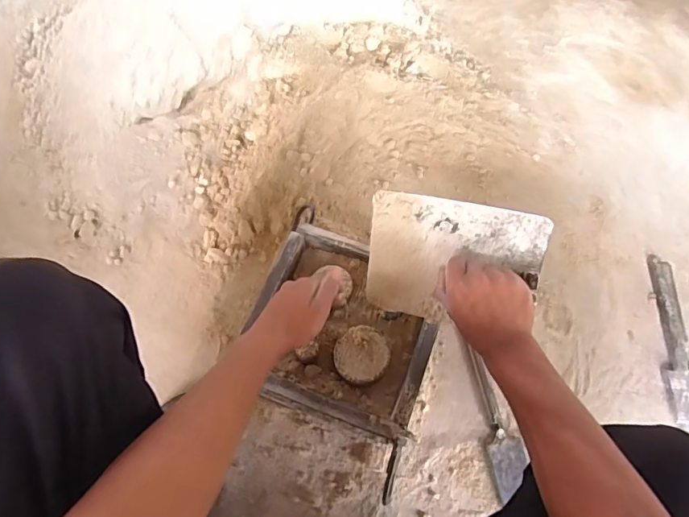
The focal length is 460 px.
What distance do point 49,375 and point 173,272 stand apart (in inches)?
18.91

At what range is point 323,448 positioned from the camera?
67.5 centimetres

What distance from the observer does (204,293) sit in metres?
0.756

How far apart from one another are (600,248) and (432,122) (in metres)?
0.390

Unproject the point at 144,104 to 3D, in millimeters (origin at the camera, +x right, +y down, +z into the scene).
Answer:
(-351, -271, 813)

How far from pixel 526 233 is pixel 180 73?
0.645 meters

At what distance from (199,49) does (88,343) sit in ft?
2.087

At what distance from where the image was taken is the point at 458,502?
0.656 metres

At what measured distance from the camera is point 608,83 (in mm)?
948

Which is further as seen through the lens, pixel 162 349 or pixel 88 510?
pixel 162 349

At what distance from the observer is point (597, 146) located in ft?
3.004

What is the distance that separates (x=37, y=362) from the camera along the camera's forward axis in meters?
0.294

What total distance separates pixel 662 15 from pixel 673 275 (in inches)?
26.75

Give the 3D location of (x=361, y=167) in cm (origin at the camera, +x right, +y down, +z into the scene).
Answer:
(3.2, -16.8, 83.9)

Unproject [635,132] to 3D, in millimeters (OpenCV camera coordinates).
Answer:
(598, -259, 921)

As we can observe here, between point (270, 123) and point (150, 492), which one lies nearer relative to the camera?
point (150, 492)

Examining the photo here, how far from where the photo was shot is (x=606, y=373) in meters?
0.739

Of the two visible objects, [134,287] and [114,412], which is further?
[134,287]

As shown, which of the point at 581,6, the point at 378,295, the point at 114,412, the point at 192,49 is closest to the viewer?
the point at 114,412

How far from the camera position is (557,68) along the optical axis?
964mm

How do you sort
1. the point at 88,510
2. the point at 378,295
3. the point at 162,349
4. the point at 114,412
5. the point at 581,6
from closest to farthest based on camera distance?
the point at 88,510 < the point at 114,412 < the point at 378,295 < the point at 162,349 < the point at 581,6

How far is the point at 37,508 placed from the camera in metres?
0.284

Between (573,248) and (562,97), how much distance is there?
0.337m
